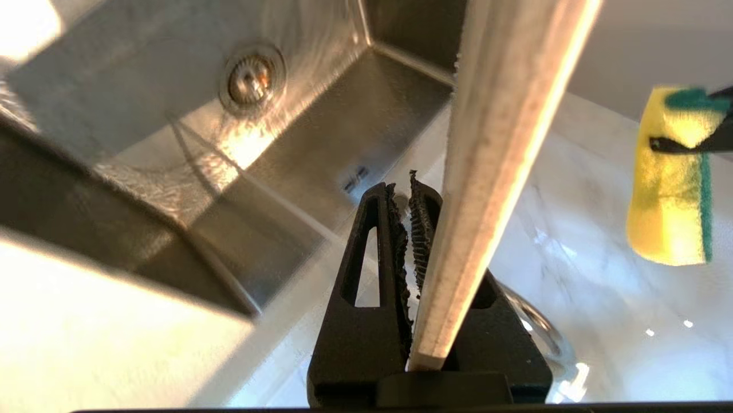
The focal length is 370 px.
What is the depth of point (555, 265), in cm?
56.8
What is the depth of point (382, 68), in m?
0.66
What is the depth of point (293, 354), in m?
0.57
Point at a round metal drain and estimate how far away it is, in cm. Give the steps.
Pixel: (253, 78)
Endpoints: (252, 45), (252, 117)
Size in the image = 117 - 45 = 72 px
Real size ≈ 10.6 cm
Depth = focal length * real size / size in the image = 370 * 10.6 / 72 = 54.5 cm
